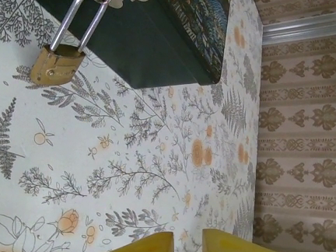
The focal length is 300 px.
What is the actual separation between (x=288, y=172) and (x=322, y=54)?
330 mm

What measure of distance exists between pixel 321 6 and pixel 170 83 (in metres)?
0.680

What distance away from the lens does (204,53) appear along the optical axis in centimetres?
23.9

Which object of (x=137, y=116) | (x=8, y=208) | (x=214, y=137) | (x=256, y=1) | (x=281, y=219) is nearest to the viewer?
(x=8, y=208)

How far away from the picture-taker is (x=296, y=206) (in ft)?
2.313

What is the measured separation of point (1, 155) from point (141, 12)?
0.122m

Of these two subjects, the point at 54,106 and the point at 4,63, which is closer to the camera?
the point at 4,63

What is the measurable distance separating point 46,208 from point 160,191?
15.1 cm

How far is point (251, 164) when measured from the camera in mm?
688

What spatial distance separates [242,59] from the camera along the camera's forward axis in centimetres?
64.5

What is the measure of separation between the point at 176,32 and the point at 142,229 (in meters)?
0.198

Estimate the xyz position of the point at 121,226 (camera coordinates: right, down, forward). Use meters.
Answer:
(-0.043, 0.092, 0.276)

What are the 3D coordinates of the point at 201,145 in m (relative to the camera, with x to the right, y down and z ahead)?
(0.050, 0.028, 0.442)

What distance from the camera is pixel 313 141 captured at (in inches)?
28.92

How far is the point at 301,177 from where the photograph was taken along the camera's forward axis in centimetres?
72.1

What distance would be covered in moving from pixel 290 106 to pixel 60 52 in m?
0.717

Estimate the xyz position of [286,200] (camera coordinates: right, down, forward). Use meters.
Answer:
(0.288, 0.182, 0.721)

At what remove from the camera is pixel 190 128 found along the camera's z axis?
411 millimetres

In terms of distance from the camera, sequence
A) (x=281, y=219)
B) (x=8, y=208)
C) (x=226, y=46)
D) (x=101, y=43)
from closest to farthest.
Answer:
(x=8, y=208), (x=101, y=43), (x=226, y=46), (x=281, y=219)

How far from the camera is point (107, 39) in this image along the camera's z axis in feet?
0.760

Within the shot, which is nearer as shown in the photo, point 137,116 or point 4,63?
point 4,63

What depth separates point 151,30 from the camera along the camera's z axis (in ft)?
0.689

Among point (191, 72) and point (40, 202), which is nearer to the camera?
point (40, 202)
